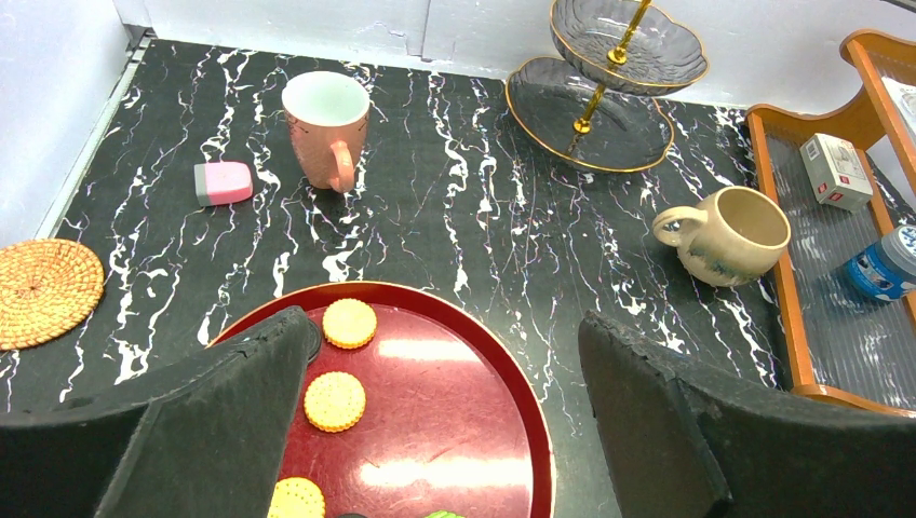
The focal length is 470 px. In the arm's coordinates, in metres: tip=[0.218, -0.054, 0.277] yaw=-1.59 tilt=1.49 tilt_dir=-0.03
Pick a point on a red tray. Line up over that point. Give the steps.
Red tray: at (446, 448)
Going straight down, the gripper lands at: (381, 478)
Gap right in the picture ≈ 0.051 m
Gap up in the picture ≈ 0.025 m
Picture right, in the arm's axes = (cos(yaw), sin(yaw)) = (cos(-1.59), sin(-1.59)) = (-0.019, -1.000)
Picture up, in the arm's axes = (-sin(yaw), cos(yaw)) = (1.000, -0.019)
Move = gap right × picture right + gap up × picture up = 0.051 × (-0.019, -1.000) + 0.025 × (1.000, -0.019) = (0.024, -0.051) m
Goal = tip + move = (0.218, -0.054) + (0.024, -0.051) = (0.242, -0.105) m
Distance to move = √(0.024² + (-0.051)²) = 0.056 m
Lined up already (within 0.02 m)? 0.056 ≥ 0.02, so no
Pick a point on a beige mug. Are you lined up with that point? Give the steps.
Beige mug: at (729, 237)
Going straight down, the gripper lands at: (381, 478)
Gap right in the picture ≈ 0.326 m
Gap up in the picture ≈ 0.221 m
Picture right, in the arm's axes = (cos(yaw), sin(yaw)) = (cos(-1.59), sin(-1.59)) = (-0.019, -1.000)
Picture up, in the arm's axes = (-sin(yaw), cos(yaw)) = (1.000, -0.019)
Move = gap right × picture right + gap up × picture up = 0.326 × (-0.019, -1.000) + 0.221 × (1.000, -0.019) = (0.215, -0.330) m
Goal = tip + move = (0.218, -0.054) + (0.215, -0.330) = (0.433, -0.384) m
Distance to move = √(0.215² + (-0.330)²) = 0.394 m
Lined up (within 0.02 m)? 0.394 ≥ 0.02, so no
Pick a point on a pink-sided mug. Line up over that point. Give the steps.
Pink-sided mug: at (325, 97)
Going straight down, the gripper lands at: (381, 478)
Gap right in the picture ≈ -0.089 m
Gap up in the picture ≈ 0.319 m
Picture right, in the arm's axes = (cos(yaw), sin(yaw)) = (cos(-1.59), sin(-1.59)) = (-0.019, -1.000)
Picture up, in the arm's axes = (-sin(yaw), cos(yaw)) = (1.000, -0.019)
Move = gap right × picture right + gap up × picture up = -0.089 × (-0.019, -1.000) + 0.319 × (1.000, -0.019) = (0.321, 0.083) m
Goal = tip + move = (0.218, -0.054) + (0.321, 0.083) = (0.539, 0.029) m
Distance to move = √(0.321² + 0.083²) = 0.332 m
Lined up already (within 0.02 m)? 0.332 ≥ 0.02, so no
